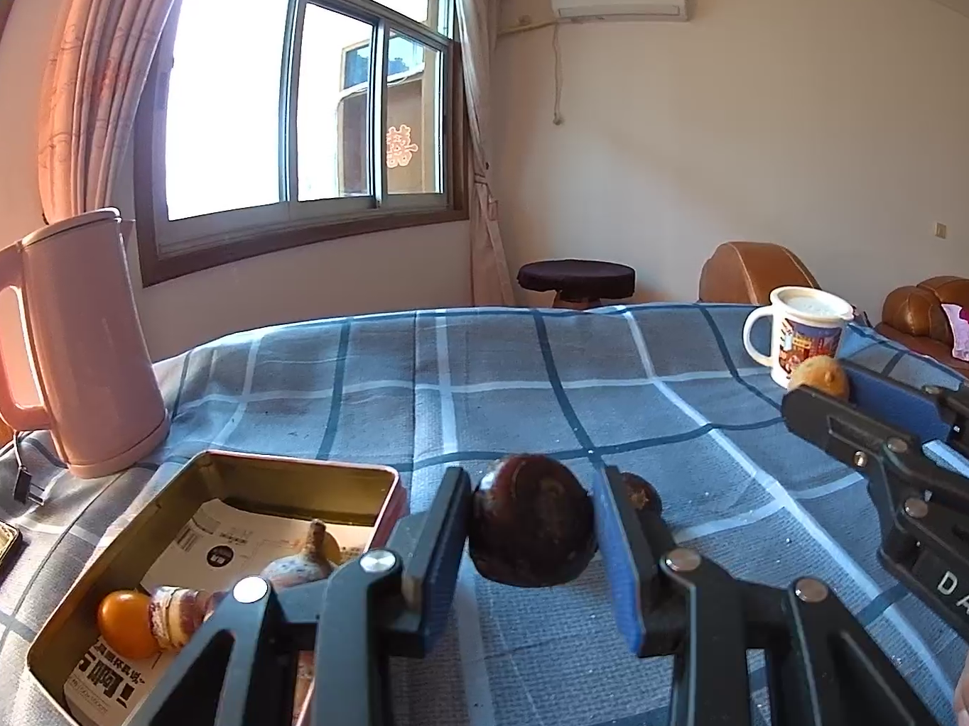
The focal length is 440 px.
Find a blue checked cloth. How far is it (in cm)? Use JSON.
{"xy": [533, 704], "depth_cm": 13.4}
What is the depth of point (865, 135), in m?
1.676
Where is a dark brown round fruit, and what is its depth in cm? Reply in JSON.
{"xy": [533, 515], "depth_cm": 10.6}
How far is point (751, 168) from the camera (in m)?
2.017
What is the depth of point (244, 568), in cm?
18.8
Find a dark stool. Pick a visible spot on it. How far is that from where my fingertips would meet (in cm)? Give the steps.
Where the fingertips would meet: at (529, 481), depth ≈ 13.1 cm
Dark stool: at (580, 284), depth ≈ 202.2 cm
Forward = object depth − fingertip depth = 202.2 − 13.1 = 189.1 cm
Right of the fingertips ≈ 23.6 cm
Down from the fingertips ≈ -43.1 cm
Total distance = √(forward² + right² + down²) = √(189.1² + 23.6² + (-43.1)²) = 195.4 cm
